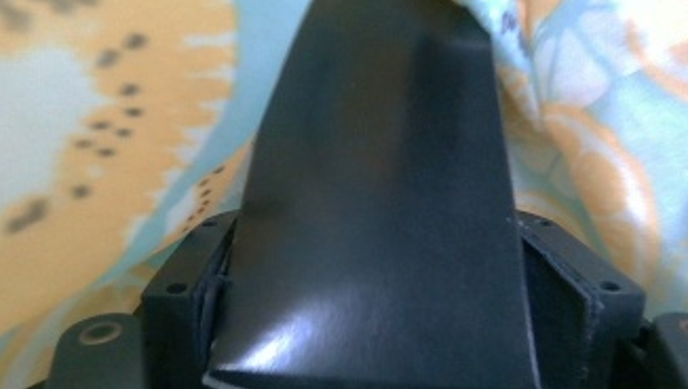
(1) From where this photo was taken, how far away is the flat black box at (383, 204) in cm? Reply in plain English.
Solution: 8.2 cm, roughly.
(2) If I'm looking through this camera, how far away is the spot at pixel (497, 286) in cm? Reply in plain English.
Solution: Roughly 7.3 cm from the viewpoint.
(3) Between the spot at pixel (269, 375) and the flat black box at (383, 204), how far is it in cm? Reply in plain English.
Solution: roughly 3.4 cm
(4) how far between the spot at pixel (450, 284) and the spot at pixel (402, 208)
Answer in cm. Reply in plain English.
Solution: Estimated: 1.6 cm.
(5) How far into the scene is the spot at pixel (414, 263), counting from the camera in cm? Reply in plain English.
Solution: About 7.5 cm from the camera.
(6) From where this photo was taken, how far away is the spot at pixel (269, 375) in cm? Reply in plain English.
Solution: About 6.6 cm from the camera.
